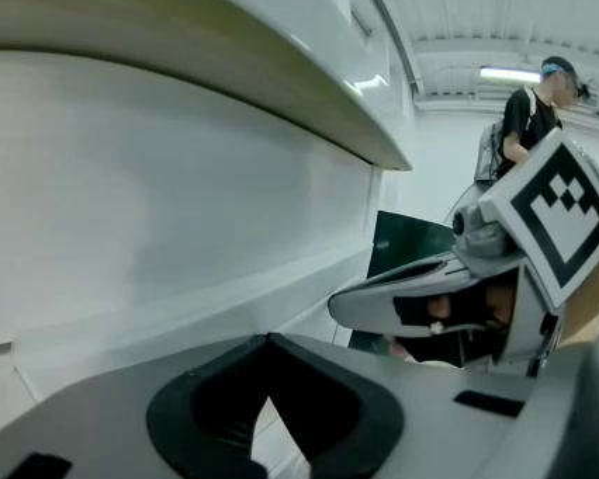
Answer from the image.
<question>If I'm looking through this camera, how far away is pixel (x=436, y=180)? Roughly is fine.</question>
<answer>3.1 metres</answer>
<question>I'm trying to figure out if pixel (x=232, y=177) or pixel (x=416, y=96) is closer to the camera. Which?</question>
<answer>pixel (x=232, y=177)</answer>
<question>closer one? pixel (x=425, y=128) / pixel (x=172, y=165)</question>
<answer>pixel (x=172, y=165)</answer>
<question>Depth to pixel (x=404, y=201), please. Roughly is fine.</question>
<answer>3.0 metres</answer>
<question>Is the separation between pixel (x=201, y=155) and the camera under 0.04 metres?</question>
<answer>no</answer>
